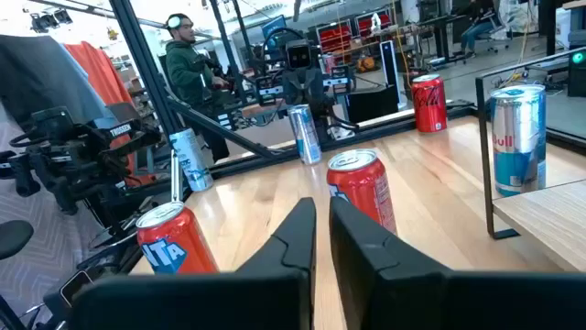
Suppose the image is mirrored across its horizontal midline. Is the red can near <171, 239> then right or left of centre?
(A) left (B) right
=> (A)
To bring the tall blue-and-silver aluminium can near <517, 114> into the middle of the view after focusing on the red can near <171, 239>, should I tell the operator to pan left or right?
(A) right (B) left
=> (A)
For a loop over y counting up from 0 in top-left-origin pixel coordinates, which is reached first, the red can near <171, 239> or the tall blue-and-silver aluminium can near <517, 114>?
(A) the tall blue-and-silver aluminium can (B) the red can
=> (A)
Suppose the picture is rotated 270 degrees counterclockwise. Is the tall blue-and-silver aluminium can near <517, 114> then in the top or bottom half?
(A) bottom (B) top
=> (A)
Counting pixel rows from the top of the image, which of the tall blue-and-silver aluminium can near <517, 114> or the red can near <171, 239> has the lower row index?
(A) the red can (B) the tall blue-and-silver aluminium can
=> (B)
